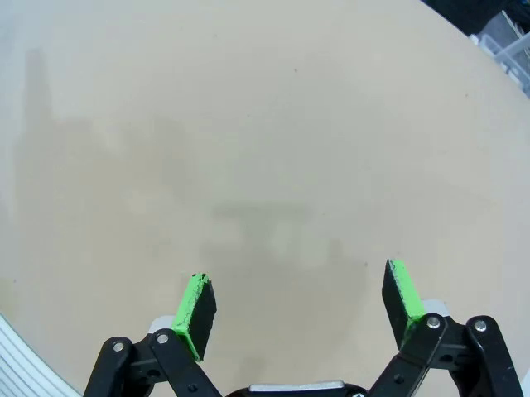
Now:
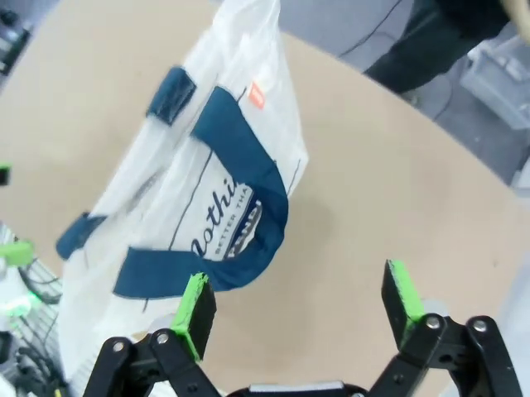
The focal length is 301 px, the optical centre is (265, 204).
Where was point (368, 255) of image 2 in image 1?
[403, 198]
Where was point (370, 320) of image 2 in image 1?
hidden
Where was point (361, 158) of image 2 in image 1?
[384, 54]
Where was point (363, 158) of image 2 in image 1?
[388, 54]
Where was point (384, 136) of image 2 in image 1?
[413, 36]
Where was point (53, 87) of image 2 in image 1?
out of view
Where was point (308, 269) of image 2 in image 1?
[301, 212]
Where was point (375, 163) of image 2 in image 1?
[405, 64]
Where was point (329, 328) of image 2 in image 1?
[335, 331]
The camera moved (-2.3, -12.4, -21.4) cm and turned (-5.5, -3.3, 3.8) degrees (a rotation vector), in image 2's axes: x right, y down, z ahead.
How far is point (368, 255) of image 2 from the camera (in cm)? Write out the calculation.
In image 1: (403, 198)
Lens distortion: too large to triangulate
Depth by eye ~ 47.2 cm
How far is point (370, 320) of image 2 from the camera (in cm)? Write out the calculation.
In image 1: hidden, so can't triangulate
Depth by eye ~ 47.1 cm
